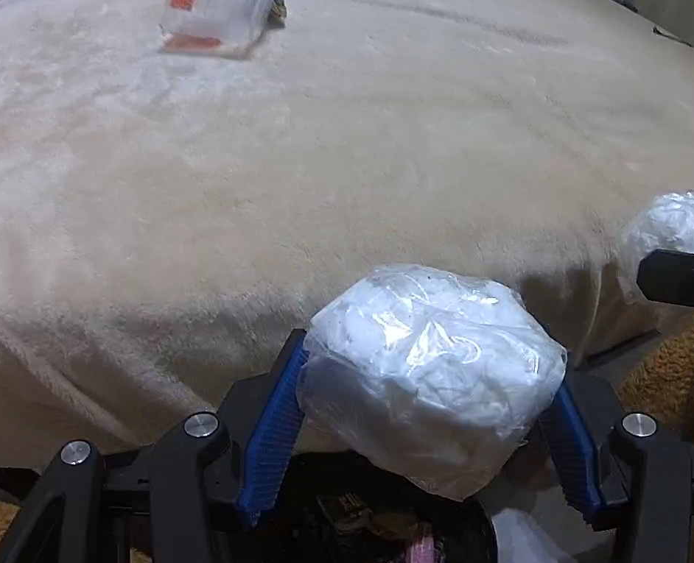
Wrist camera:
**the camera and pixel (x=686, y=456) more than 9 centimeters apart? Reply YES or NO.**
NO

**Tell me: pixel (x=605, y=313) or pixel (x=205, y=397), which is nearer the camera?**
pixel (x=205, y=397)

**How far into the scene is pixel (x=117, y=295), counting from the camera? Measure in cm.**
About 17.2 centimeters from the camera.

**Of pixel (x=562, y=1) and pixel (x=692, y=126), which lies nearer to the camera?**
Pixel (x=692, y=126), I think.

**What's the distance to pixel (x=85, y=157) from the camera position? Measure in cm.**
It's 20.7 centimeters away.

